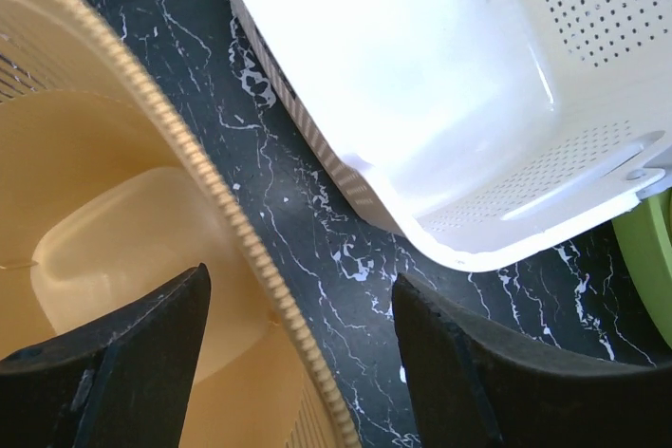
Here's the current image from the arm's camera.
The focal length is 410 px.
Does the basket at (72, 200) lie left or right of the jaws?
Left

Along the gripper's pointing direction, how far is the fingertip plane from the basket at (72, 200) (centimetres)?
15.7 cm

